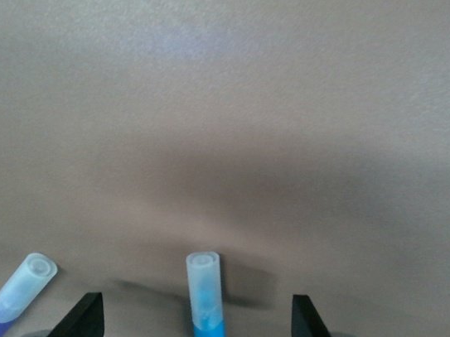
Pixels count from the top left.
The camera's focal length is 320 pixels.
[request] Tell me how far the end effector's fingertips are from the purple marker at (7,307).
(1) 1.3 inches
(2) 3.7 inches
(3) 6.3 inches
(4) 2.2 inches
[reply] (2) 3.7 inches
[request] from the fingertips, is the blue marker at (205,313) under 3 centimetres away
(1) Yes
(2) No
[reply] (1) Yes
